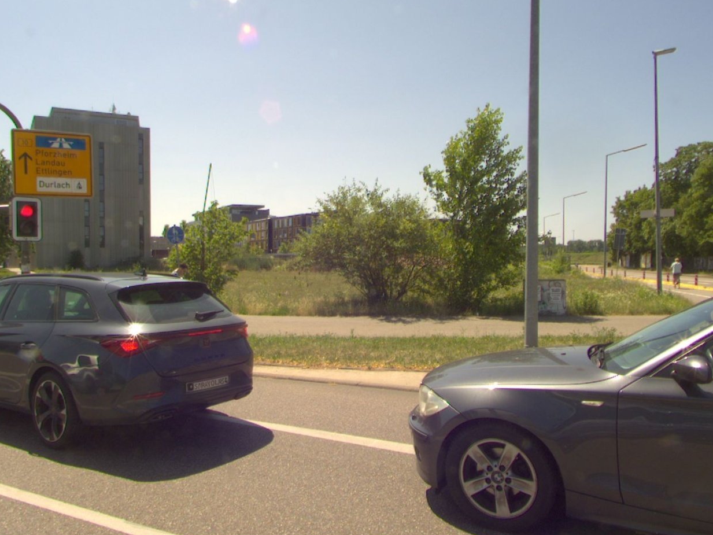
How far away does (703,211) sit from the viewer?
61425mm

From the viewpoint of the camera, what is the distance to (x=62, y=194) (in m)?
13.1

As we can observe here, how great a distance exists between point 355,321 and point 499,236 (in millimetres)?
5314

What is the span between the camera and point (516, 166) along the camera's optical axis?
18010mm

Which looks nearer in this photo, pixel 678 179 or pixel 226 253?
pixel 226 253

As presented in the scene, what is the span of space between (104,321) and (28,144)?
10499 mm

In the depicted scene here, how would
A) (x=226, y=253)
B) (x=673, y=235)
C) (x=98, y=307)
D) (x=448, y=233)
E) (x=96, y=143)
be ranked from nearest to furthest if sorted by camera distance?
(x=98, y=307) → (x=96, y=143) → (x=448, y=233) → (x=226, y=253) → (x=673, y=235)

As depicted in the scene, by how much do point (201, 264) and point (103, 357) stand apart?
17.0 m

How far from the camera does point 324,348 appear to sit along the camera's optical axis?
9.93 meters

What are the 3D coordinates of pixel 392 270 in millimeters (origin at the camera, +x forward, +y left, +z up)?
(17482, -1071, -82)

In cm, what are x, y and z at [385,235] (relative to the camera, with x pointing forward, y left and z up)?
(1795, -88, 96)

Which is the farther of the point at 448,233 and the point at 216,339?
the point at 448,233

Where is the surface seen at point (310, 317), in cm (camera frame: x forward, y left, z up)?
(1611, 132, -138)

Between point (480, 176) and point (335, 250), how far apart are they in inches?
199

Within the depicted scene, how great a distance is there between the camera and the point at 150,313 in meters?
4.59

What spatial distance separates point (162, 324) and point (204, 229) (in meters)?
15.4

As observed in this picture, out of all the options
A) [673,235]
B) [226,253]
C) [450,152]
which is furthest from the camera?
[673,235]

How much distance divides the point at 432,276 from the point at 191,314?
1408 centimetres

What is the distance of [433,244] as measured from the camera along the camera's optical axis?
1936 cm

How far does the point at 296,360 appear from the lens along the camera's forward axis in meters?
8.62

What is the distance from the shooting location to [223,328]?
16.2ft

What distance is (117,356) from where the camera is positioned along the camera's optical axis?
4.26m

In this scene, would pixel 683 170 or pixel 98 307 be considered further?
pixel 683 170
